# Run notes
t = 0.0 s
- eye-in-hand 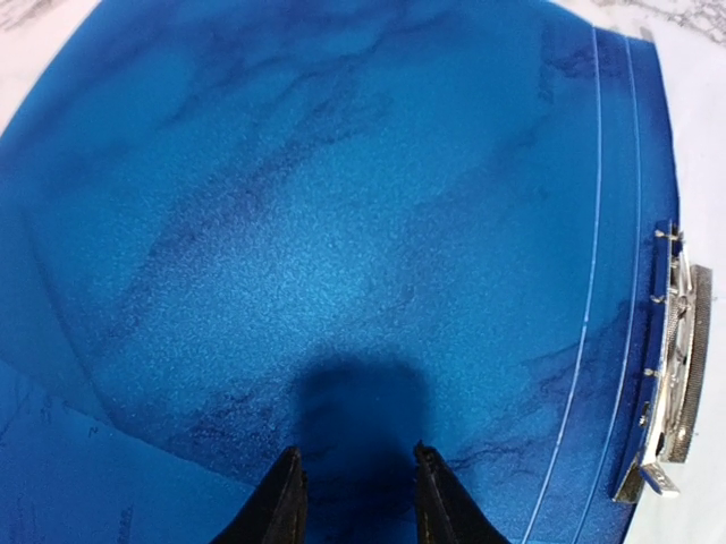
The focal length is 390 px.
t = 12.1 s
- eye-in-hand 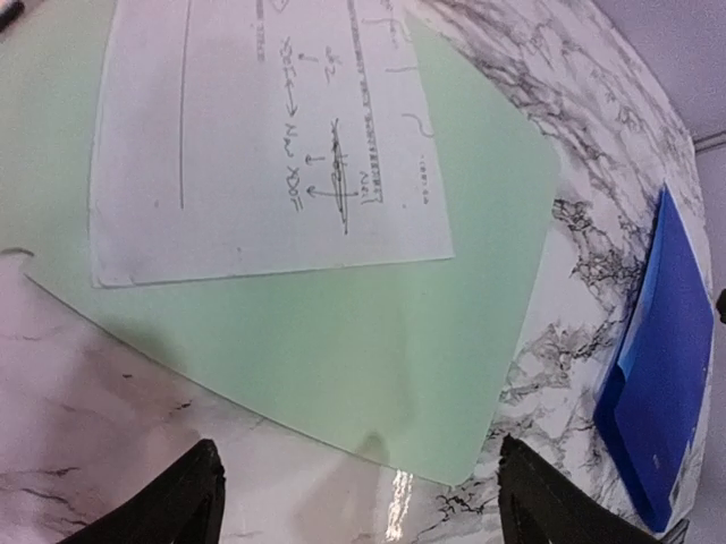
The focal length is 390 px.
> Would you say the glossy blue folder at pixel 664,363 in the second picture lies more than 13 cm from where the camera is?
Yes
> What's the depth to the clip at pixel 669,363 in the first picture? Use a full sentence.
Looking through the camera, the clip at pixel 669,363 in the first picture is about 9.4 cm away.
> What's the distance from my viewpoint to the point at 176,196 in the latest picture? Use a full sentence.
The distance from the camera to the point at 176,196 in the latest picture is 12.3 cm.
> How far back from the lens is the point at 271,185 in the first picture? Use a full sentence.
The point at 271,185 in the first picture is at a depth of 11.5 cm.
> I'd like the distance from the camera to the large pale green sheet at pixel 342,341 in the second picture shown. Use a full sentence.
The camera is separated from the large pale green sheet at pixel 342,341 in the second picture shown by 14.6 cm.
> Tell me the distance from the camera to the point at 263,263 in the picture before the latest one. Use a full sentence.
Measured from the camera, the point at 263,263 in the picture before the latest one is 10.9 cm away.
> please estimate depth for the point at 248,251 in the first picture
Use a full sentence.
The point at 248,251 in the first picture is at a depth of 11.0 cm.
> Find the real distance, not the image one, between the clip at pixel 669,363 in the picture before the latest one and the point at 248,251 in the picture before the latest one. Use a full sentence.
Measured point to point, the clip at pixel 669,363 in the picture before the latest one and the point at 248,251 in the picture before the latest one are 13.8 cm apart.
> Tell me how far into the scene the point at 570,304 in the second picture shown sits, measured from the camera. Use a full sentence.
From the lens, the point at 570,304 in the second picture shown is about 22.2 cm away.
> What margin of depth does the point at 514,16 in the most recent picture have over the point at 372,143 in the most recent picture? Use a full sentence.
The point at 514,16 in the most recent picture sits deeper in the scene than the point at 372,143 in the most recent picture, by 8.8 cm.
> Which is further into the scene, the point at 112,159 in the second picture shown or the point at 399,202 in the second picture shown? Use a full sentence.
Of the point at 112,159 in the second picture shown and the point at 399,202 in the second picture shown, the one sitting further away is the point at 399,202 in the second picture shown.
